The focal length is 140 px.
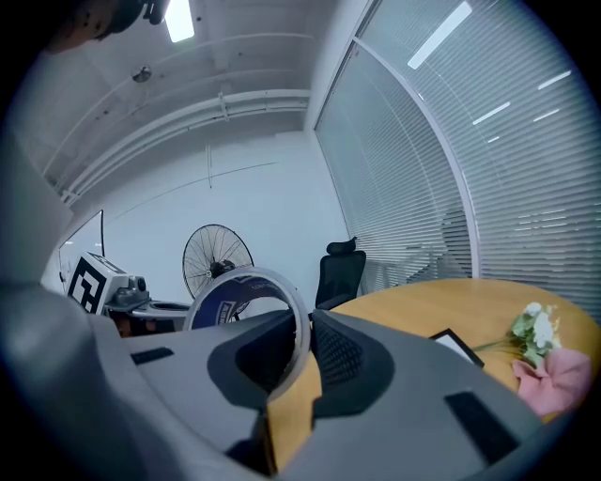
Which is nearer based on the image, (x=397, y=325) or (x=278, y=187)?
(x=397, y=325)

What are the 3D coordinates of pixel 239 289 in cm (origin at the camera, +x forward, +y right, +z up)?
(11.9, -5.6, -4.3)

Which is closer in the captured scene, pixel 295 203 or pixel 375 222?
pixel 375 222

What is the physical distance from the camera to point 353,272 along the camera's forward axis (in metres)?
1.065

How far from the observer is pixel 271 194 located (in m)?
1.496

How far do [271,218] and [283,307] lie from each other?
3.250 feet

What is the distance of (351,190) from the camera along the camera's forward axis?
45.73 inches

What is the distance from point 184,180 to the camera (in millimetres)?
1355

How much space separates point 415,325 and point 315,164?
1.745 m

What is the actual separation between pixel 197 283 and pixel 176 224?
82.4cm

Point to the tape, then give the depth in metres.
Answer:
(246, 289), 0.121 metres

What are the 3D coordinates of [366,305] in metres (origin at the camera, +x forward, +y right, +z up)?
(0.557, 0.281, -0.278)

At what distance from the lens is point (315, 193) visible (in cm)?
155.3

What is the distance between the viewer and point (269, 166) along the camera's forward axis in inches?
59.97

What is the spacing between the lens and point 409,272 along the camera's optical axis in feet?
2.573

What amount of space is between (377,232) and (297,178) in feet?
3.458

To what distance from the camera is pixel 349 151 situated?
40.01 inches

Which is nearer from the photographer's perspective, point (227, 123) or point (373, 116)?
point (373, 116)
